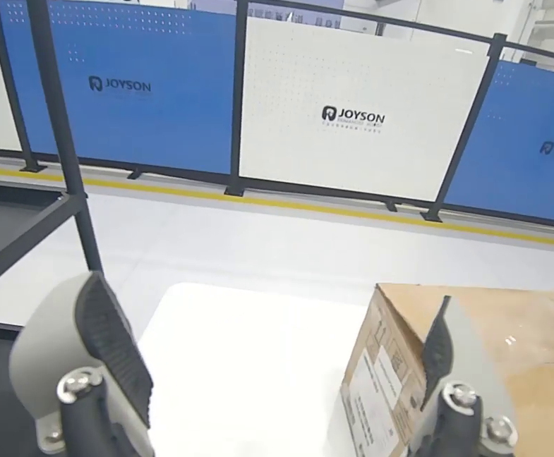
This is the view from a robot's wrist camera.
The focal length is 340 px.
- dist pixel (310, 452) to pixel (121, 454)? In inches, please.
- around 12.9 inches
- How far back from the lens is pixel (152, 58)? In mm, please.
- around 2194 millimetres
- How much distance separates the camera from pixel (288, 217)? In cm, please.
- around 232.5 centimetres
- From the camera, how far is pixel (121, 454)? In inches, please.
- around 2.4 inches
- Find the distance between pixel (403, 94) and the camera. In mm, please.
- around 2247 millimetres
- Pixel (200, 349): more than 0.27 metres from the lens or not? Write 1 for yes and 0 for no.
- 1
